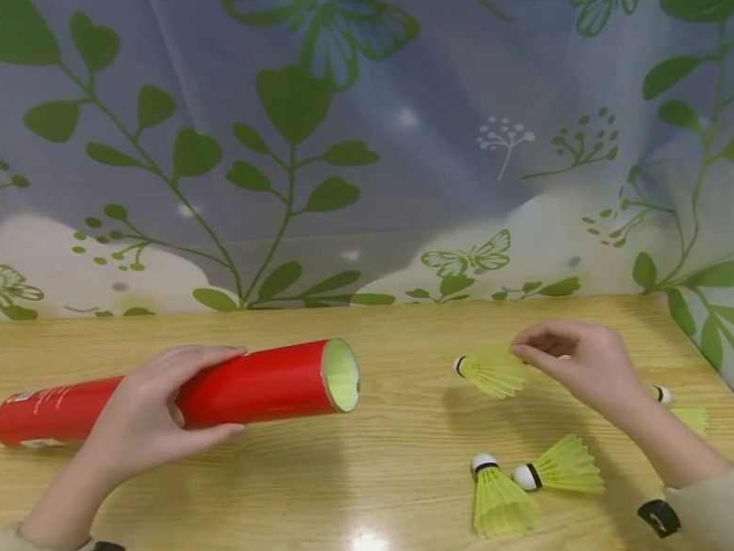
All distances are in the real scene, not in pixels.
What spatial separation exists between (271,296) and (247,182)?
0.22 m

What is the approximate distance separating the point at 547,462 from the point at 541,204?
1.032 ft

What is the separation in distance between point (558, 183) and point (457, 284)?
205 mm

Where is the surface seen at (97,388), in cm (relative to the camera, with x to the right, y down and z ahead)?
(-27.3, 12.7, 46.9)

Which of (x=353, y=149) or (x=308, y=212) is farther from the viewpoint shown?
(x=308, y=212)

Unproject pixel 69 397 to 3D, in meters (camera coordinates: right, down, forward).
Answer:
(-0.299, 0.136, 0.465)

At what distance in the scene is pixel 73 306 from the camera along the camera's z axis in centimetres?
63.5

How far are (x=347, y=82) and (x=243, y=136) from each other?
11.3 centimetres

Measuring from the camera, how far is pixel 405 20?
1.261ft

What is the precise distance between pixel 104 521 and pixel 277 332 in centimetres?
29.8

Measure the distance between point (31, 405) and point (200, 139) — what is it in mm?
344

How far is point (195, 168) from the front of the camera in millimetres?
463

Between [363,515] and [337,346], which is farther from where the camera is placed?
[363,515]

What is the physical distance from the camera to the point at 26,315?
2.106 feet

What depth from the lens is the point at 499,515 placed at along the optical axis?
481mm

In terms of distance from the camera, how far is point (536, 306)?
71.5cm

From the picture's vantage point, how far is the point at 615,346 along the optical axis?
1.401 feet

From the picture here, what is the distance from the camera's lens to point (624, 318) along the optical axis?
2.258 feet

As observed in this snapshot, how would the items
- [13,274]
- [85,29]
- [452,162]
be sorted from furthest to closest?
[13,274] > [452,162] > [85,29]

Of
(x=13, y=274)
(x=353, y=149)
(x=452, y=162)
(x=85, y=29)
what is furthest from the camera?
(x=13, y=274)

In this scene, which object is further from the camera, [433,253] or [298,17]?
[433,253]

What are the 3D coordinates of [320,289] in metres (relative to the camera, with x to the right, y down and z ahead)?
(-0.064, 0.021, 0.647)

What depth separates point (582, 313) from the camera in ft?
2.31
